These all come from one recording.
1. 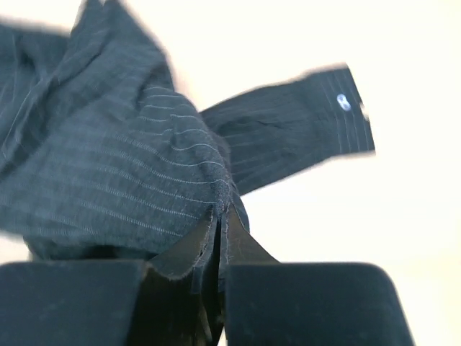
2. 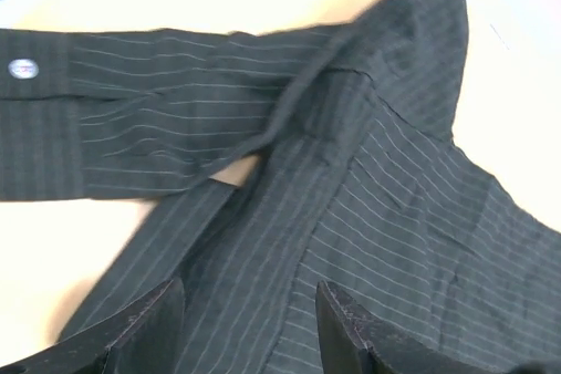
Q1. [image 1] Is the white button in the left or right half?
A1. right

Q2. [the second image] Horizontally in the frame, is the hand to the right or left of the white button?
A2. right

